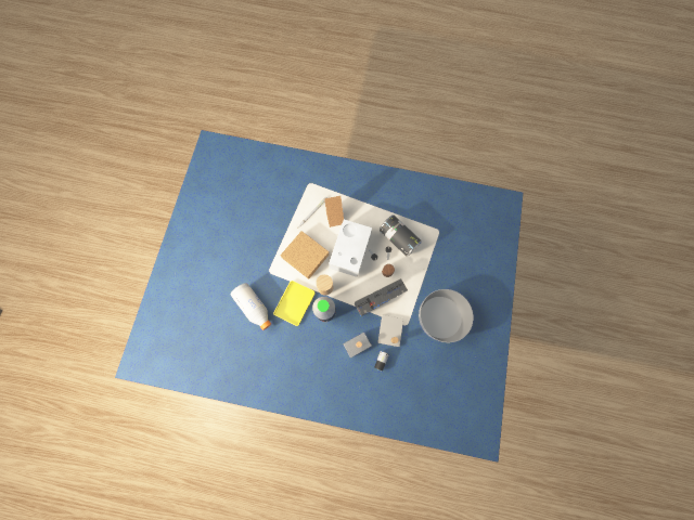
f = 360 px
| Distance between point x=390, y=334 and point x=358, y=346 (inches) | 4 |
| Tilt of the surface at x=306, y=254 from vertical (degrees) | 90 |
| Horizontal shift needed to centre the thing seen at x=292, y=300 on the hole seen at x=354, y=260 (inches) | 8 |
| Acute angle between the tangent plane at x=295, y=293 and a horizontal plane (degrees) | 0 |
